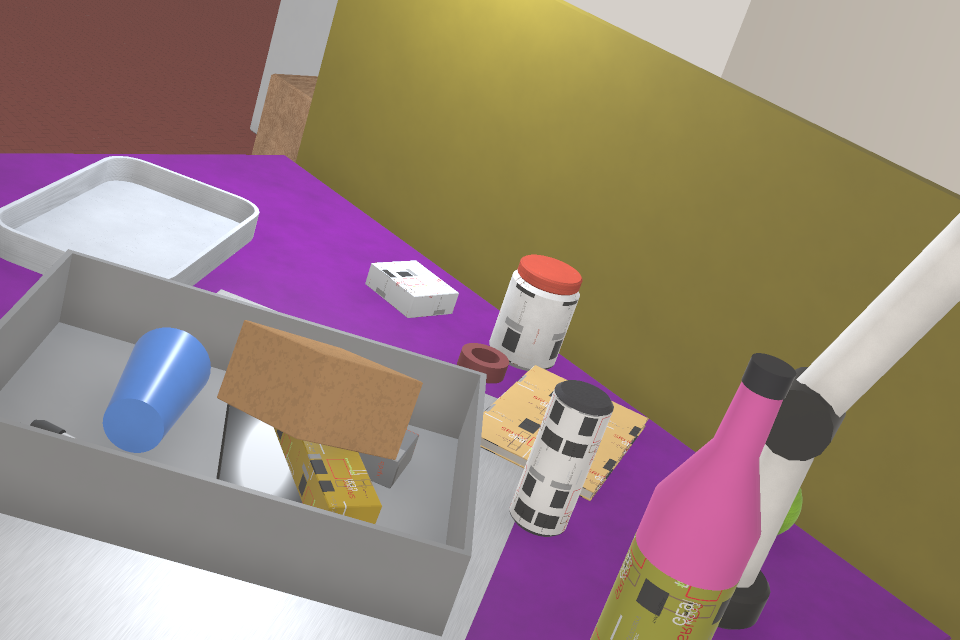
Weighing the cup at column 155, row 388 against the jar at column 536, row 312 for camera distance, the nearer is the cup.
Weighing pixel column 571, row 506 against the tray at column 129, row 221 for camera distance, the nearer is pixel column 571, row 506.
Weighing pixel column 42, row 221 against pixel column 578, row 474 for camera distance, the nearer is pixel column 578, row 474.
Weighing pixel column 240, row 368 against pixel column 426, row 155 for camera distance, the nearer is pixel column 240, row 368.
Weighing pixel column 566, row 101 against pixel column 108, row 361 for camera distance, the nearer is pixel column 108, row 361.
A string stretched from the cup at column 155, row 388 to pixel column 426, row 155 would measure 2 ft.
